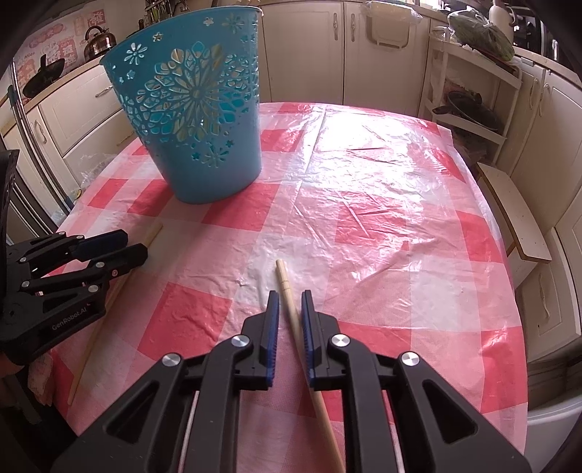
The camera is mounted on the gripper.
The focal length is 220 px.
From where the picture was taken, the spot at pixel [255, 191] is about 197 millimetres away.
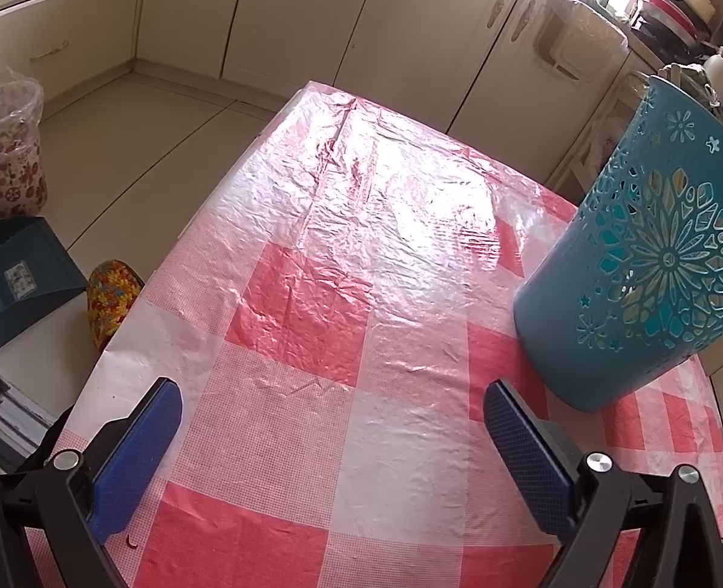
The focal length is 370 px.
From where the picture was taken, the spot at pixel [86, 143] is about 740 millimetres away.
